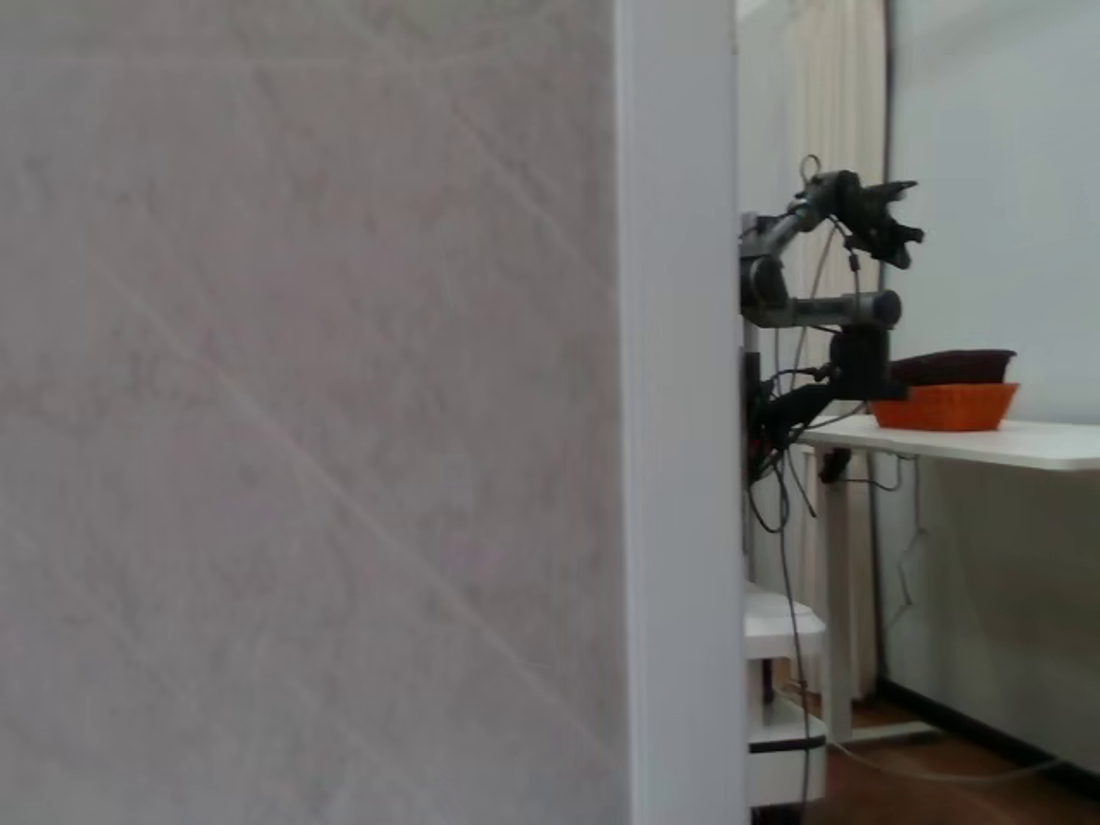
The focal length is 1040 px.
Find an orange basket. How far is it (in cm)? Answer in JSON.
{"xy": [949, 408], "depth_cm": 162.2}
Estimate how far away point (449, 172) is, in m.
0.452
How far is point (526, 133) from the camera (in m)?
0.458
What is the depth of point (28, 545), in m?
0.425
